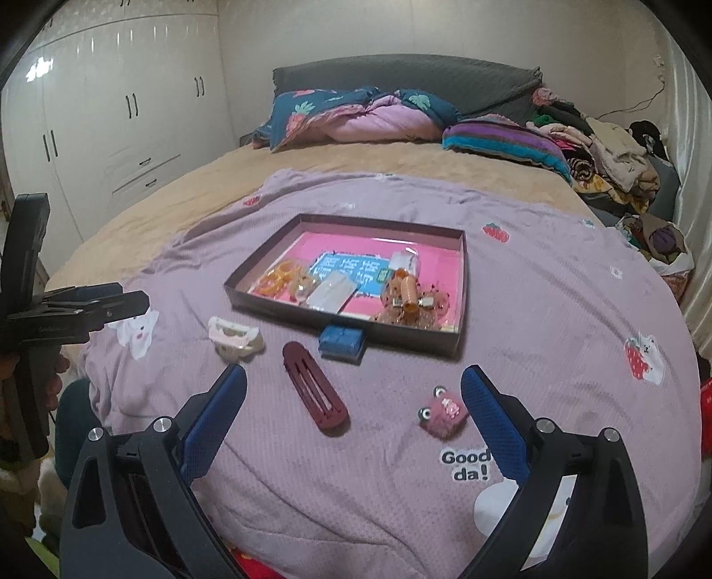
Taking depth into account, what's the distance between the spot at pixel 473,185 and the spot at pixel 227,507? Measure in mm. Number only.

855

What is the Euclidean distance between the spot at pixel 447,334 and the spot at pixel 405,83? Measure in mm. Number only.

2056

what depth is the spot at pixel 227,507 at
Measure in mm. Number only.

168

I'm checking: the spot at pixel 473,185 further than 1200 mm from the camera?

No.

